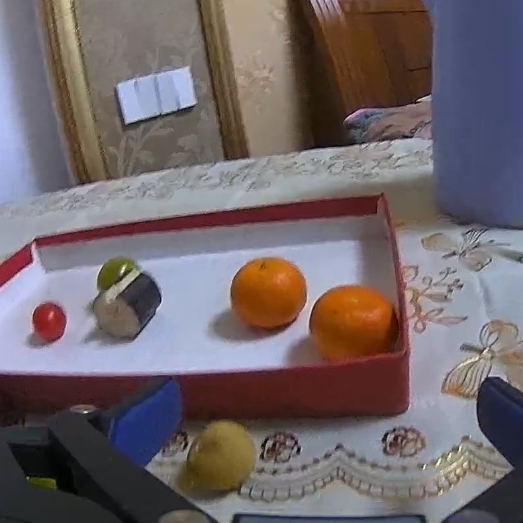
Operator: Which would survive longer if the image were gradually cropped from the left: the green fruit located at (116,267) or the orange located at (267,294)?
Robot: the orange
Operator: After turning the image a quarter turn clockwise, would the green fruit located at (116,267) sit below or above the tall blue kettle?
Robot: above
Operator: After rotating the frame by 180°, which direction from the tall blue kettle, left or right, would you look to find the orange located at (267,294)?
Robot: right
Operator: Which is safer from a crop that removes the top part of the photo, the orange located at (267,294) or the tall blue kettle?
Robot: the orange
